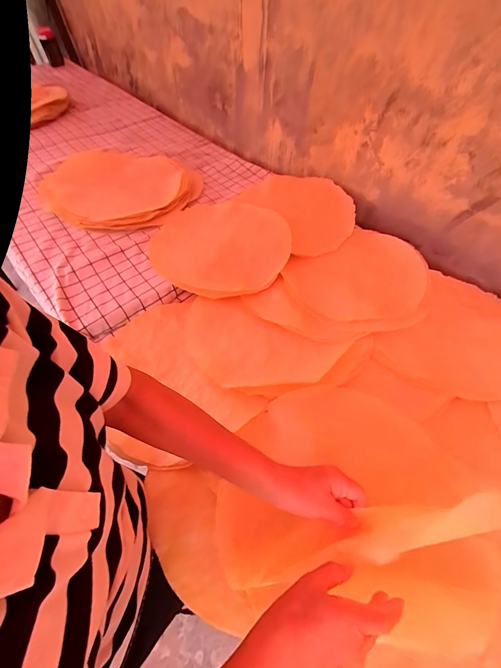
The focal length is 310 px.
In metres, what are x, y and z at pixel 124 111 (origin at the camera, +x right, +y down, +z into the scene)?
(-0.555, -0.976, 1.365)

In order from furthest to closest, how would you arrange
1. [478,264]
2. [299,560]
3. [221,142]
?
[221,142] > [478,264] > [299,560]

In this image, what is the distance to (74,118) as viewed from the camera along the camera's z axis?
1296mm

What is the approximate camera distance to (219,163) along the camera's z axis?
1119 mm

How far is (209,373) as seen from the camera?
23.40 inches

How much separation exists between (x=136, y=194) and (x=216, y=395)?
2.193 feet

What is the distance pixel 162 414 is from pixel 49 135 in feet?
4.356

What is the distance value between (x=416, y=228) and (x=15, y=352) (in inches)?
36.85

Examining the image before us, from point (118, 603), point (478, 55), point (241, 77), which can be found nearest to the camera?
point (118, 603)

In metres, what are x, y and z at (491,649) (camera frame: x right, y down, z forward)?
(0.298, 0.390, 0.384)

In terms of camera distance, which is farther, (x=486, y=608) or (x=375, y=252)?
(x=375, y=252)

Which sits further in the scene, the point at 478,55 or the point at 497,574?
the point at 478,55

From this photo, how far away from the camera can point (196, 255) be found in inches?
32.80

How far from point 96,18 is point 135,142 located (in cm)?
92.1

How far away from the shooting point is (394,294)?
2.309 feet

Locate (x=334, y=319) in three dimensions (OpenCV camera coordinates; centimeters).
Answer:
(18.3, -3.2, 68.0)

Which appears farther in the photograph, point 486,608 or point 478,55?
point 478,55

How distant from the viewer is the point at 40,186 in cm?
96.2

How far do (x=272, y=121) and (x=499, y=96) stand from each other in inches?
26.29

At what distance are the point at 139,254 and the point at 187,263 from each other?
12.2 centimetres

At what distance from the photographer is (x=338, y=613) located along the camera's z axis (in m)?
0.274

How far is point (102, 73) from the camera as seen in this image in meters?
1.770

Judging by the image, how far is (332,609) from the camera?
0.277m
